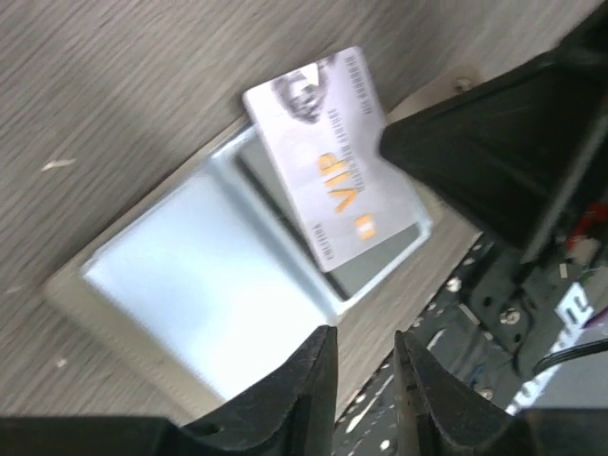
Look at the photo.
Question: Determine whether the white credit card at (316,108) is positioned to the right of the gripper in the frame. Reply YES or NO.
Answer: NO

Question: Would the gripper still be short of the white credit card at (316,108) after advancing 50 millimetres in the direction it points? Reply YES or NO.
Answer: YES

